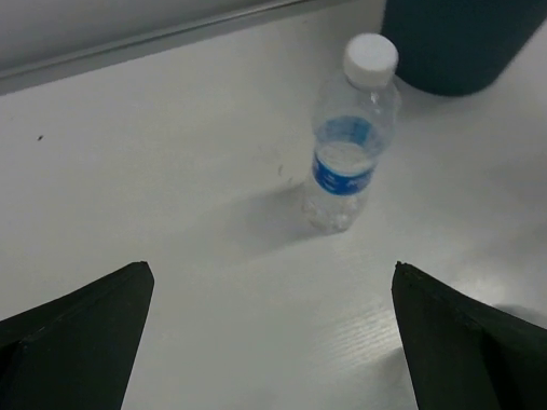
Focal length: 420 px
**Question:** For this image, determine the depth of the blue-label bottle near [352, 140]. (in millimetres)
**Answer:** about 302 millimetres

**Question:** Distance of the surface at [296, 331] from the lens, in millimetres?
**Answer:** about 401 millimetres

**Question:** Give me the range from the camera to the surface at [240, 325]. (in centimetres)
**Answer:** about 40.5 centimetres

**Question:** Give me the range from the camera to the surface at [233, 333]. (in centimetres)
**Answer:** about 40.2 centimetres

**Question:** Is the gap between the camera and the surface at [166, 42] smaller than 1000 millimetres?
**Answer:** yes

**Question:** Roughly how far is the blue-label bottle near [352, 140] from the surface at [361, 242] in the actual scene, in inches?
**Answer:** about 6.5 inches

